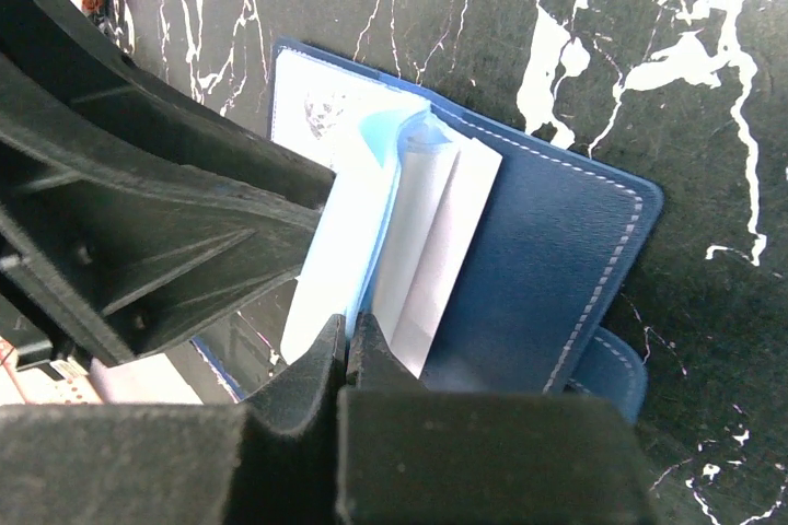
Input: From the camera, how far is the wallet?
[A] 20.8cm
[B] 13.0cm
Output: B
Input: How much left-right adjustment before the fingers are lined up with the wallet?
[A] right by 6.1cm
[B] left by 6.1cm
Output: A
